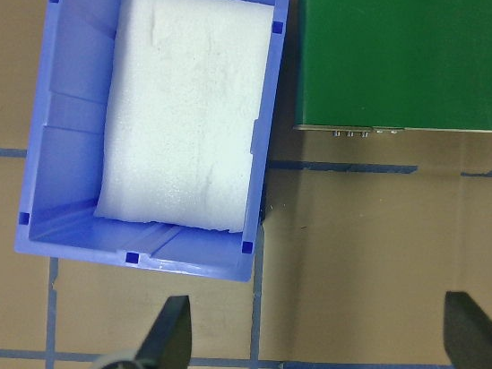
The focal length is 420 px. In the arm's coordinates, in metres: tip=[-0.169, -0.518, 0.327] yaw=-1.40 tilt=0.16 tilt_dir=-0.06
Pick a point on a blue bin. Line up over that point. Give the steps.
Blue bin: at (57, 226)
Going straight down, the gripper lands at: (285, 215)
Error right in the image ~ -0.217 m
Error up in the image ~ 0.005 m, ignoring height (the point only appears below the landing spot because of the viewpoint)
Image right, in the arm's axes = (cos(yaw), sin(yaw)) = (cos(-1.40), sin(-1.40)) = (0.170, -0.985)
Image up, in the arm's axes = (-sin(yaw), cos(yaw)) = (0.985, 0.170)
Move = error right * image right + error up * image up = -0.217 * (0.170, -0.985) + 0.005 * (0.985, 0.170) = (-0.032, 0.215) m
New position = tip + move = (-0.169, -0.518) + (-0.032, 0.215) = (-0.201, -0.303) m
Distance to move = sqrt((-0.032)**2 + 0.215**2) = 0.217 m
Lined up to begin with (within 0.02 m)? 0.217 >= 0.02, so no
